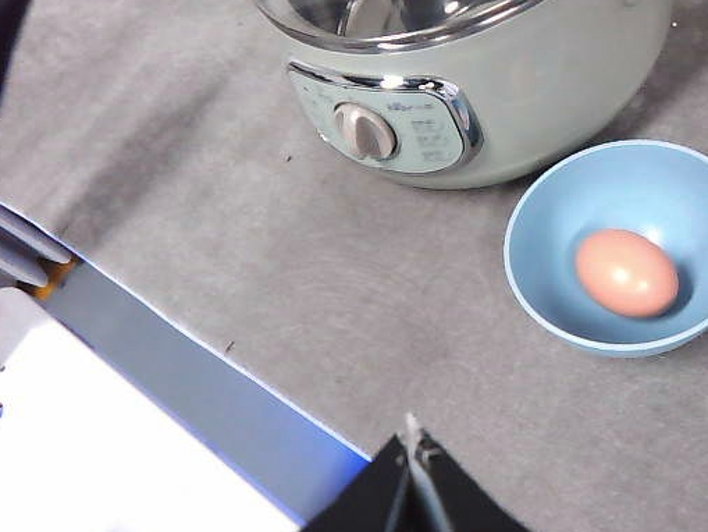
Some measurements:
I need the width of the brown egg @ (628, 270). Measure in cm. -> 5.7 centimeters
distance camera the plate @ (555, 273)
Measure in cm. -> 36.3 centimeters
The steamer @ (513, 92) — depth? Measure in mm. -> 330 millimeters
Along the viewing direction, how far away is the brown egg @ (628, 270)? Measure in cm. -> 33.2 centimeters
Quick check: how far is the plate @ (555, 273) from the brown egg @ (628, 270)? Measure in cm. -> 4.4 centimeters
